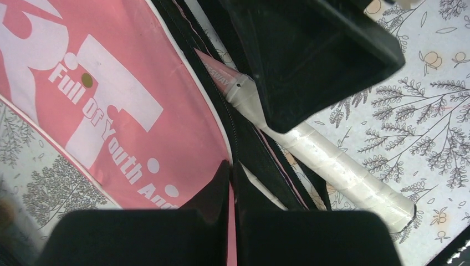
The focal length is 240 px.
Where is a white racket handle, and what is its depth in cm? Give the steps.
Position in the image: (369, 193)
Endpoints: (231, 87), (409, 223)
Size in pixels = √((409 − 231)² + (223 − 87)²) = 224 px
True size ≈ 16.1 cm
Depth = focal length × true size ÷ size in pixels = 240 × 16.1 ÷ 224 = 17.3 cm
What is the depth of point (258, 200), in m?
0.086
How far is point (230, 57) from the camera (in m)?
0.200
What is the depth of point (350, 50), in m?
0.093
